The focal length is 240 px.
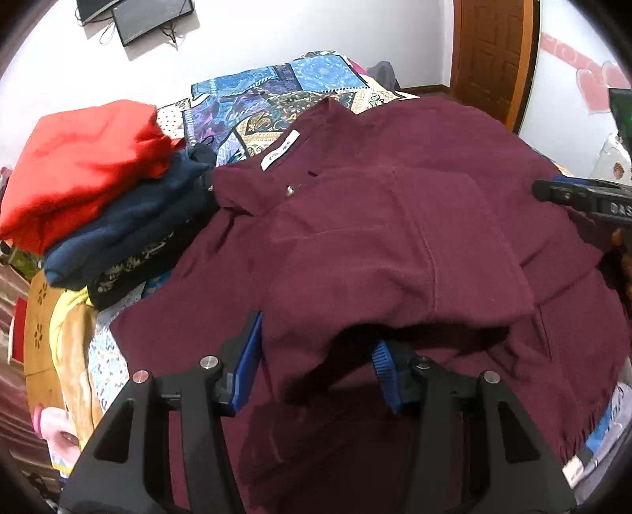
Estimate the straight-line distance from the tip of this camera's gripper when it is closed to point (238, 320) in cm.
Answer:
8.1

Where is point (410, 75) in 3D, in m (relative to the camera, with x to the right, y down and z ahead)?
(0.768, -1.448, 1.455)

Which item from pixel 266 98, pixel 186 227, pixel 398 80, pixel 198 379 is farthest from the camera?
pixel 398 80

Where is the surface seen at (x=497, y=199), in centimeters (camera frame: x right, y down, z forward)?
(13.5, -4.1, 14.0)

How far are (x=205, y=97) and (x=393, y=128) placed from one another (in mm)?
496

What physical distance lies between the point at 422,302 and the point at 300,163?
221 millimetres

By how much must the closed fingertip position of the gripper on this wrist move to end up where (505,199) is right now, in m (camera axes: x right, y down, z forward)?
(0.142, -0.076, 0.007)

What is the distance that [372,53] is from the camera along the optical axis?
3.985 ft

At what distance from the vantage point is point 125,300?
0.268m

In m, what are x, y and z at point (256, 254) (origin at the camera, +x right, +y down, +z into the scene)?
(-0.053, -0.001, 0.213)

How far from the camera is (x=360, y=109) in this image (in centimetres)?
27.9

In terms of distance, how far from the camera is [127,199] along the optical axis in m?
0.189

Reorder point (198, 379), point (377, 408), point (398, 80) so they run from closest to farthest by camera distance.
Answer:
point (198, 379) → point (377, 408) → point (398, 80)

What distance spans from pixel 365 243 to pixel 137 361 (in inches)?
10.13

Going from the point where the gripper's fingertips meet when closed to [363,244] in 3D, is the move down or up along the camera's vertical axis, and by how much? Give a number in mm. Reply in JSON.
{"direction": "up", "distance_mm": 39}

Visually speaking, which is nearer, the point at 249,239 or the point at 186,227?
the point at 249,239

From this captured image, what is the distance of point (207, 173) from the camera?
0.261m

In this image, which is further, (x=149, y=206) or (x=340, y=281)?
(x=149, y=206)

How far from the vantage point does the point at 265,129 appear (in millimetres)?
302

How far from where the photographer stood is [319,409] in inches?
4.68

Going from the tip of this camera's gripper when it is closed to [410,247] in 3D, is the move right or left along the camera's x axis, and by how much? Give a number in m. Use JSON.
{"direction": "right", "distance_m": 0.039}

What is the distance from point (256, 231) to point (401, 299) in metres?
0.176

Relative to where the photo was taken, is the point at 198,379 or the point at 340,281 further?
the point at 340,281

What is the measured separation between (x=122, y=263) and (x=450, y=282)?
338 millimetres

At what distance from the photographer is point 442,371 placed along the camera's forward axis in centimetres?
6.6

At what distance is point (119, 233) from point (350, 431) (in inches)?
10.62

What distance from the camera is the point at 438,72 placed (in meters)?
1.484
